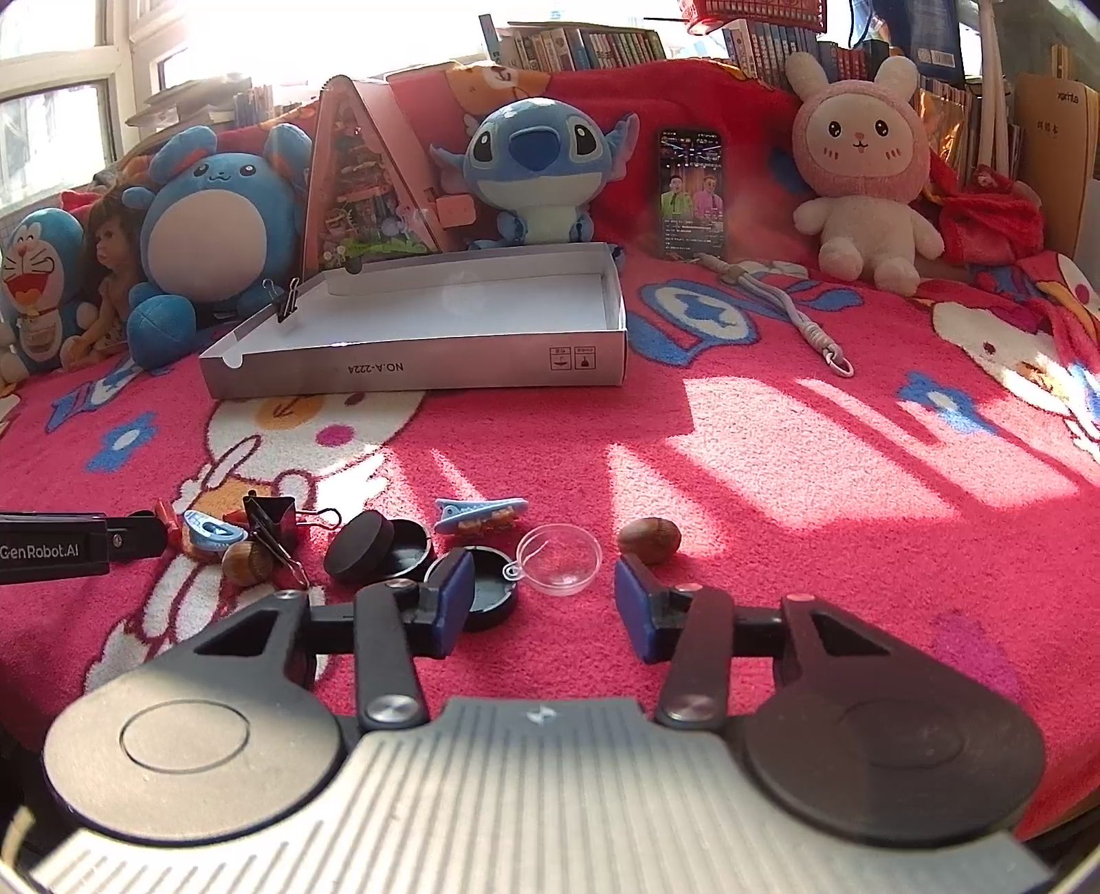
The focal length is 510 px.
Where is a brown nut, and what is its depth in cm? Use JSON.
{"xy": [648, 539], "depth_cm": 18.3}
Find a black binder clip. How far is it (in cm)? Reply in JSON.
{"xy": [287, 302], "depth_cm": 41.8}
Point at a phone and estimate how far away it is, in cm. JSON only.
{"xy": [693, 197], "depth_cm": 51.7}
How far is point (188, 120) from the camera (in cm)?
45.5
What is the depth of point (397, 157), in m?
0.441
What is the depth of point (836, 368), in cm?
30.2
